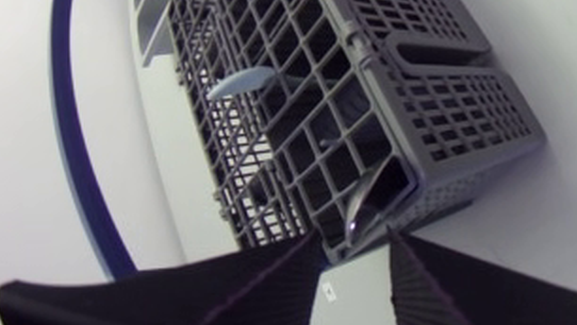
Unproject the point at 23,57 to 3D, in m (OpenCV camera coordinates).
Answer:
(-0.554, -0.195, 0.739)

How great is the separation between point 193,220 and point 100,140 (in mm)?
264

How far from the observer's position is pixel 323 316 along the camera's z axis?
405 millimetres

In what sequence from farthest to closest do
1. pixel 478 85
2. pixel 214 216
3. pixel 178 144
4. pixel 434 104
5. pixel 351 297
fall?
pixel 178 144, pixel 214 216, pixel 351 297, pixel 478 85, pixel 434 104

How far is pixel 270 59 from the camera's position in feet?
0.654

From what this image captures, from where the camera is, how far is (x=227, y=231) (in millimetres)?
555

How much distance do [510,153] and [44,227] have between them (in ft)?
2.307

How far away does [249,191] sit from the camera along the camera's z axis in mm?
233

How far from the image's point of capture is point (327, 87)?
16.7cm

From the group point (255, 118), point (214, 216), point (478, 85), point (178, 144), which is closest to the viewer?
point (478, 85)

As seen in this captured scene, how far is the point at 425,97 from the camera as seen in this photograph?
163 mm

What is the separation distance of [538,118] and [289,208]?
14.3 centimetres

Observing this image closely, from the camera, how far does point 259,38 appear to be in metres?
0.207

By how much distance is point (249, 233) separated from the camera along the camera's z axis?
23.6cm

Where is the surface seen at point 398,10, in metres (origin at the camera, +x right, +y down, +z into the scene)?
(0.051, -0.072, 0.188)

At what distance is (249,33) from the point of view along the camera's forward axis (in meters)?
0.216

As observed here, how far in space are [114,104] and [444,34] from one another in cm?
74.3

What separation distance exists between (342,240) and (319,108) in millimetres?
55

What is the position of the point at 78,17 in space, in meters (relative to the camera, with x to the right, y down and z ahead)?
(-0.485, -0.305, 0.841)

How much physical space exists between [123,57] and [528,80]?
0.836m

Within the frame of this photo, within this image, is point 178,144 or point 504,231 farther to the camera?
point 178,144

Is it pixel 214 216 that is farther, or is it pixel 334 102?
pixel 214 216

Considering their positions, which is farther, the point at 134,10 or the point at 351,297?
the point at 134,10
